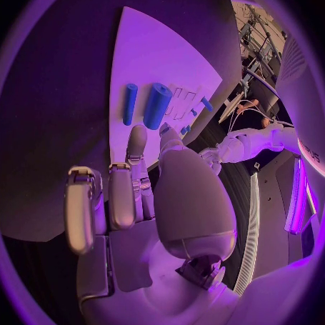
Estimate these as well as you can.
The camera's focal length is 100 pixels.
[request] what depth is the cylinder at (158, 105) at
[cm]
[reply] 12.9
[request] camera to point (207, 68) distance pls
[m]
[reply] 0.172
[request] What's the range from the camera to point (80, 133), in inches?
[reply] 3.8
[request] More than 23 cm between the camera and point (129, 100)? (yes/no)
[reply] no
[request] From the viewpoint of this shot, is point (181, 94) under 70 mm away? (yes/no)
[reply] no
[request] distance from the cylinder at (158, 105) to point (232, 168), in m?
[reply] 2.115
